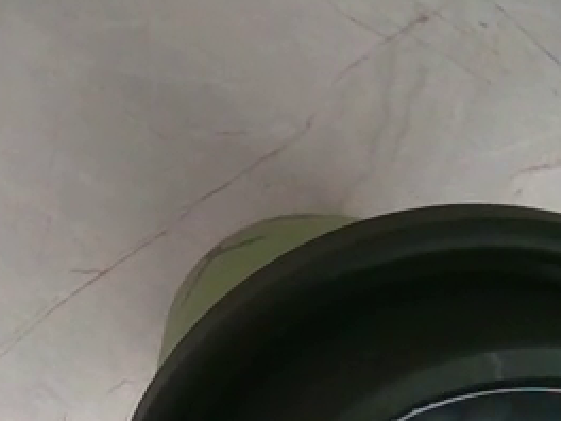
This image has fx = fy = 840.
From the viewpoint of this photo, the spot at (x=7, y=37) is 18.7 cm away.
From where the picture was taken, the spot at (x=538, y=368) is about 8.2 cm away.
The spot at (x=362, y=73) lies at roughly 20.4 cm from the camera.
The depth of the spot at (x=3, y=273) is 19.2 cm.
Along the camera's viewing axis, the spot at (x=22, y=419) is 19.6 cm out.
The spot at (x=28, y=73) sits 18.9 cm from the camera.
